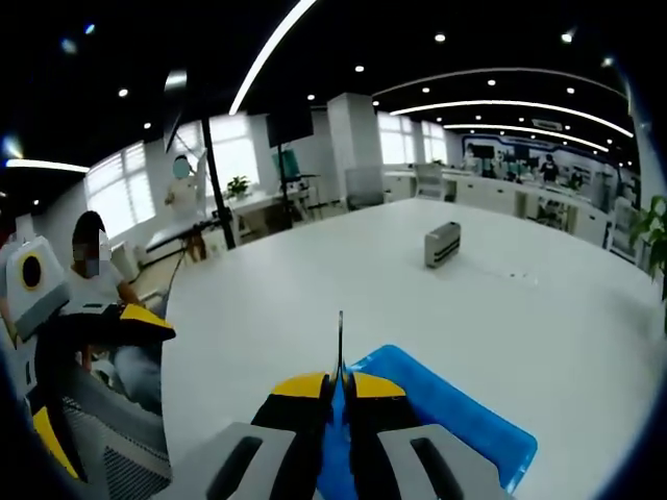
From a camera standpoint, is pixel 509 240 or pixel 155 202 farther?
pixel 155 202

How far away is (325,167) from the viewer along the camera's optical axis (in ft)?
14.12

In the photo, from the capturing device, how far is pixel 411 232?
1.956 ft

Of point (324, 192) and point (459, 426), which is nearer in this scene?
point (459, 426)

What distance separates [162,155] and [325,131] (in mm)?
3350

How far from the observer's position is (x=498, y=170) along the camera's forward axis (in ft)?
12.34

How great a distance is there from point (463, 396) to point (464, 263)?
34.8cm

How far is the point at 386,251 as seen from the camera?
19.74 inches

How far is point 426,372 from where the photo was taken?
15.1 centimetres

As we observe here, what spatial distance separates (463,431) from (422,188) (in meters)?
3.00

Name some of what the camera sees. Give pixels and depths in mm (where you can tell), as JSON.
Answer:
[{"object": "tweezers", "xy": [339, 349]}, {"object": "container", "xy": [459, 422], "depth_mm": 123}]

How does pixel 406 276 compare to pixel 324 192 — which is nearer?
pixel 406 276

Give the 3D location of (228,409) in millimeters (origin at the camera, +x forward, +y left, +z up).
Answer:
(180, 115, -152)

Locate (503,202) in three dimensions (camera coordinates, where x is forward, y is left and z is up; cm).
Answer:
(179.7, -181.8, 71.3)

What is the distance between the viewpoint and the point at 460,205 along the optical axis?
2.877ft

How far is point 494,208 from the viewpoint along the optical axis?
1.92m

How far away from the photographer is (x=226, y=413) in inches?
6.90

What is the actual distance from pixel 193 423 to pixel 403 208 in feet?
3.12
